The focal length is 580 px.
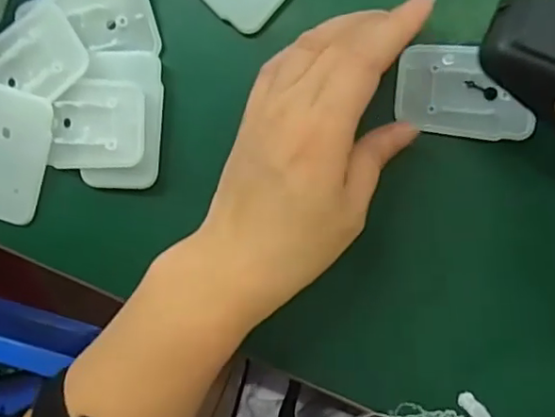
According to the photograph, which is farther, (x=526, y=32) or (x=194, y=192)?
(x=194, y=192)

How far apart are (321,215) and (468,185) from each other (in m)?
0.104

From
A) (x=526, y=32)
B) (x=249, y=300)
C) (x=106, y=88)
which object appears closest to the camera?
(x=526, y=32)

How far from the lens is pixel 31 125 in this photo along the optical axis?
301 mm

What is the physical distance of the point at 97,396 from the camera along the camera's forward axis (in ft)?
0.827

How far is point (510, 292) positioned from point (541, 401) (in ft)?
0.185

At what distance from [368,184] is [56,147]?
16.1 cm

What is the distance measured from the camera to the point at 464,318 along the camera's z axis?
0.309 metres

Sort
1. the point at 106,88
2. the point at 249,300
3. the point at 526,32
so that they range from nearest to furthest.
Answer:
the point at 526,32 < the point at 249,300 < the point at 106,88

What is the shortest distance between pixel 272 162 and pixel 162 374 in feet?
0.315

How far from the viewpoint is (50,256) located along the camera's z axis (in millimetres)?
319

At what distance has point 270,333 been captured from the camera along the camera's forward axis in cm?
30.1

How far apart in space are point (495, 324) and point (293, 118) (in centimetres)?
16.2

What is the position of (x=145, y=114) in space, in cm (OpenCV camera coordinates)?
(-6.4, -4.6, 29.1)

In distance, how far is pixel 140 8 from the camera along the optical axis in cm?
29.5

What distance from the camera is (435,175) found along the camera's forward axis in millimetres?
304

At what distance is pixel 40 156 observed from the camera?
305mm

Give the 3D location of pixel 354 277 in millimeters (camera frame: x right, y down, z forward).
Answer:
(42, 37, 313)

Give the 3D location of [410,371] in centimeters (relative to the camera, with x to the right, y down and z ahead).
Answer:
(7.1, 8.6, 31.0)

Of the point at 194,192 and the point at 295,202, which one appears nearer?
the point at 295,202

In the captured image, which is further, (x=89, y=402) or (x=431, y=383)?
(x=431, y=383)

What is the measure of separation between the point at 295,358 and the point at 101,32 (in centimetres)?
19.4

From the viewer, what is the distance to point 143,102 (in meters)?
0.290
